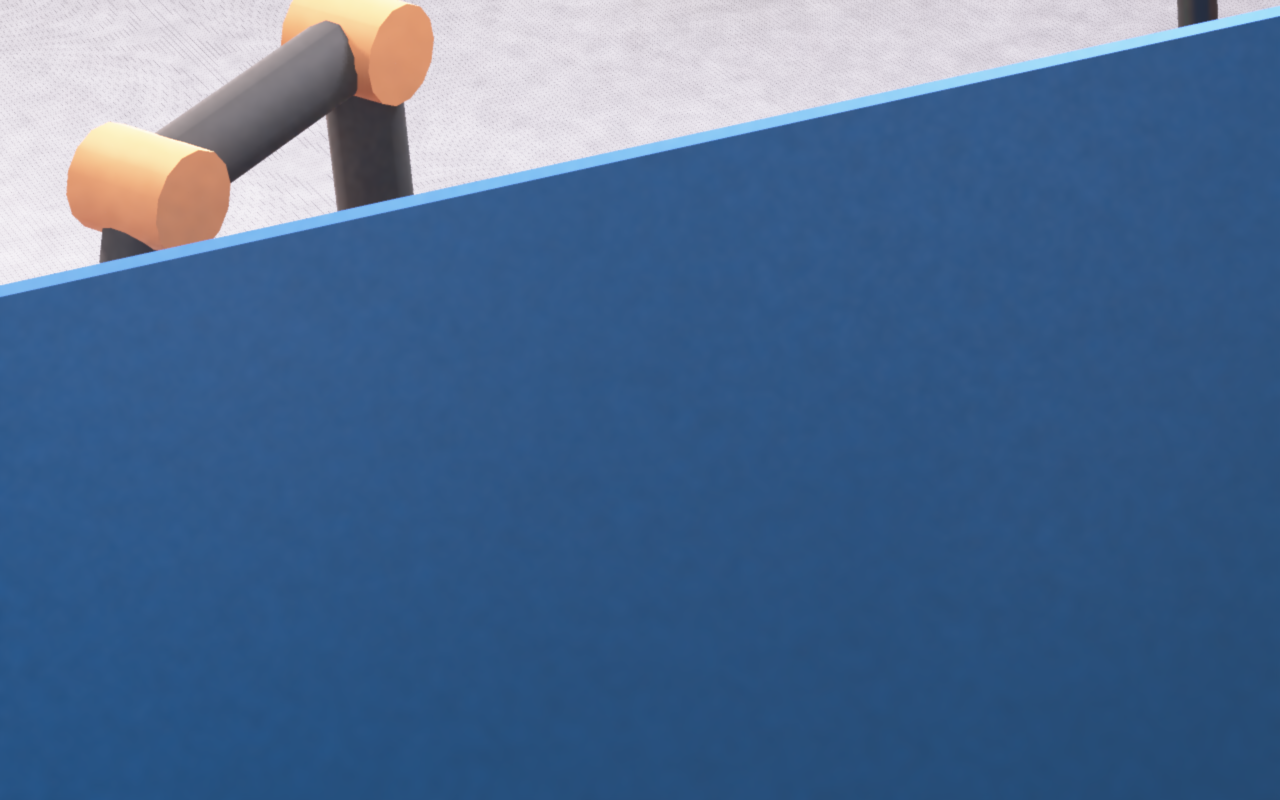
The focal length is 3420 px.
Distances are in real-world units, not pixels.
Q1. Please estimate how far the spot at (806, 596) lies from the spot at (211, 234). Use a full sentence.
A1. The distance separating the spot at (806, 596) and the spot at (211, 234) is roughly 0.66 m.

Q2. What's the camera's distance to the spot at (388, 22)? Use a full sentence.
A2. Measured from the camera, the spot at (388, 22) is 3.20 m away.

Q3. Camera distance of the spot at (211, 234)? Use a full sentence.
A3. The distance from the camera to the spot at (211, 234) comes out to 3.07 m.

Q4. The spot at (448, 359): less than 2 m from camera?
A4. no

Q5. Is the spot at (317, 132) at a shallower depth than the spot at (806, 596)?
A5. no

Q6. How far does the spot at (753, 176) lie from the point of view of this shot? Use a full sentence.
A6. The spot at (753, 176) lies at roughly 3.00 m from the camera.

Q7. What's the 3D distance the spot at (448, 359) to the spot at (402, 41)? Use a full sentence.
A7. Taking depth into account, the spot at (448, 359) and the spot at (402, 41) are 0.43 m apart.

